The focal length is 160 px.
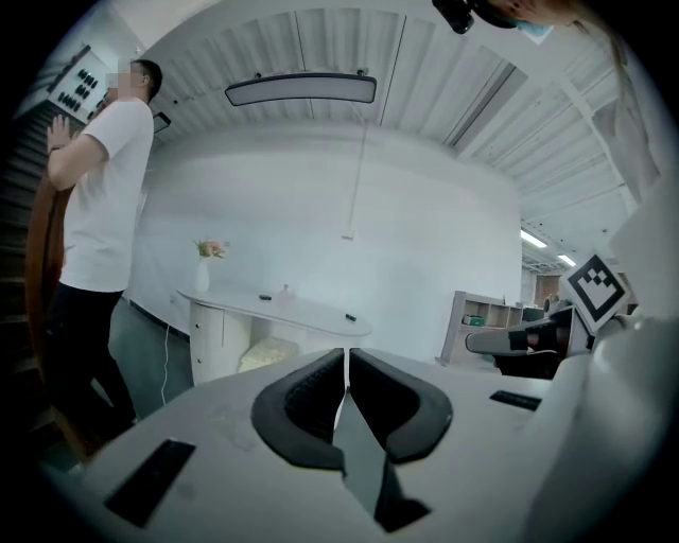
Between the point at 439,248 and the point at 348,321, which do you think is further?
the point at 439,248

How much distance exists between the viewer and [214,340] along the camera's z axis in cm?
68.5

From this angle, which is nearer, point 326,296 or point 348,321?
point 348,321

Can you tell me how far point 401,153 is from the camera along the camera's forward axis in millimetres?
1261

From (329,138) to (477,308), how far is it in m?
2.063

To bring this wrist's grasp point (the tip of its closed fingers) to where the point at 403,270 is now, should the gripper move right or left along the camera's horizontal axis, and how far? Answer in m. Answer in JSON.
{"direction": "right", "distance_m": 0.471}

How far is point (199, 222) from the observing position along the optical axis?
1243 mm

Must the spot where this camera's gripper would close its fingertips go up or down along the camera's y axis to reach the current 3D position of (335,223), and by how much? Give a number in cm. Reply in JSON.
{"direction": "up", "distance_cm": 43.4}

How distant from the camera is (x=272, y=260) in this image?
1217 mm

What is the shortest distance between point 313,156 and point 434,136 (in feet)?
4.177

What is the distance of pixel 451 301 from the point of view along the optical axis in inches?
46.59

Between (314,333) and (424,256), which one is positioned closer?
(314,333)

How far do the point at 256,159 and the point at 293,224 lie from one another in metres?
0.845

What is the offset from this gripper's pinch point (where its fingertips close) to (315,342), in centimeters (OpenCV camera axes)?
(-13.8, 29.5, 63.4)

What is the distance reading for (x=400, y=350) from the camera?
45.87 inches

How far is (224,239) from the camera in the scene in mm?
1232

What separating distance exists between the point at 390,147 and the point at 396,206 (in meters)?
0.637

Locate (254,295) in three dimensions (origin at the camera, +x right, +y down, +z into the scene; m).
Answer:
(-0.578, 0.158, 0.968)

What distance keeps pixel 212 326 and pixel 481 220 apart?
223.3 centimetres

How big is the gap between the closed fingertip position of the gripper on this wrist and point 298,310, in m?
0.809

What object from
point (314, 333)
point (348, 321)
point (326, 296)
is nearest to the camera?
point (314, 333)

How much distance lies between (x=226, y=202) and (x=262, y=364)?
56.15 inches

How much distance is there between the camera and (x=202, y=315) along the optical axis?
0.661 metres

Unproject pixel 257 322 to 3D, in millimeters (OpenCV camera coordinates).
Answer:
(-661, 403, 1132)

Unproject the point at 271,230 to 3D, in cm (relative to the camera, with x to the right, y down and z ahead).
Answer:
(-58.4, -33.5, 123.0)

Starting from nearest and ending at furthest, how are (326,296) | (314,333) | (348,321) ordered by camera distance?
(314,333) → (348,321) → (326,296)

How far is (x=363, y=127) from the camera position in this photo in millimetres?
1281
